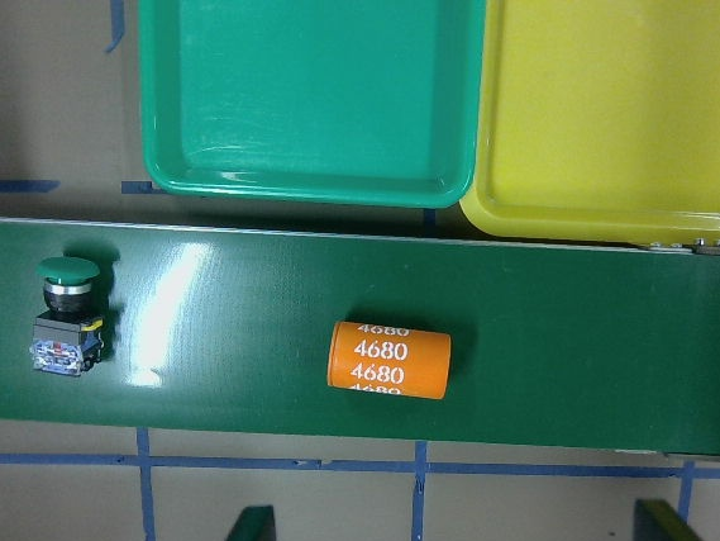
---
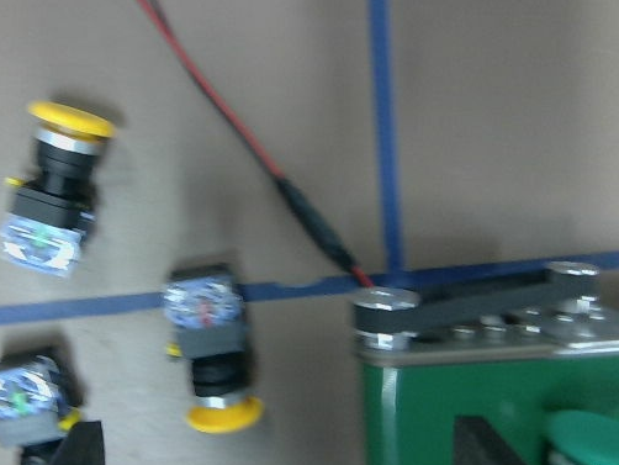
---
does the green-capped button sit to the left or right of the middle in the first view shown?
Left
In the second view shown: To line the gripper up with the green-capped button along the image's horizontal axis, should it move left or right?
Right
